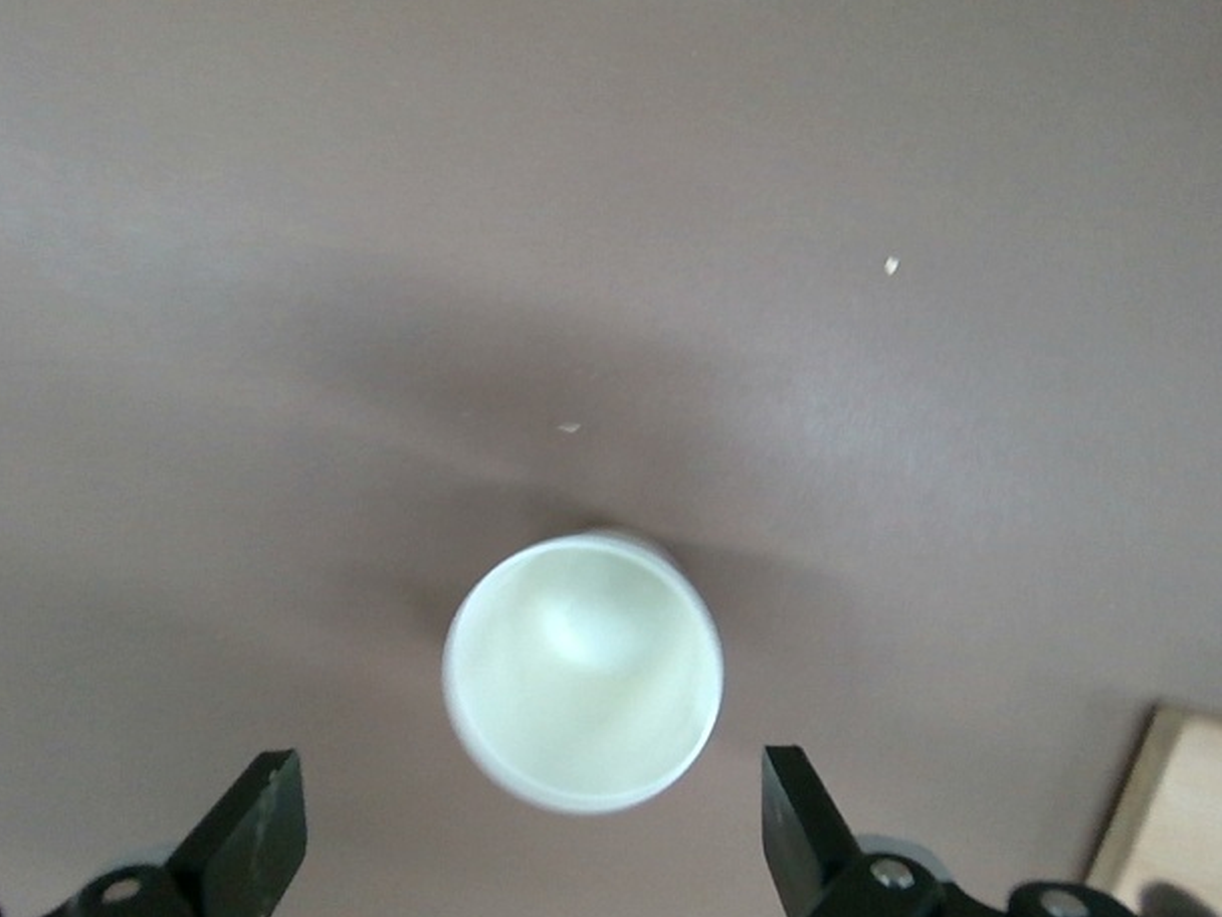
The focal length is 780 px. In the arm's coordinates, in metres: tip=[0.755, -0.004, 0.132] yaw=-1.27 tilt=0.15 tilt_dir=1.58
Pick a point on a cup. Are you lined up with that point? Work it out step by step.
Cup: pixel (581, 672)
Spot straight below the gripper: (601, 608)
Error right in the picture ~ -0.007 m
Error up in the picture ~ -0.023 m
Picture right, in the arm's axes = (cos(yaw), sin(yaw)) = (cos(-1.27), sin(-1.27)) = (0.296, -0.955)
Picture up, in the arm's axes = (-sin(yaw), cos(yaw)) = (0.955, 0.296)
Move = error right * picture right + error up * picture up = -0.007 * (0.296, -0.955) + (-0.023) * (0.955, 0.296) = (-0.024, 0.000) m
New position = tip + move = (0.755, -0.004) + (-0.024, 0.000) = (0.731, -0.004) m
Length of the move = sqrt((-0.024)**2 + 0.000**2) = 0.024 m
Lined up (within 0.02 m)? 0.024 >= 0.02, so no
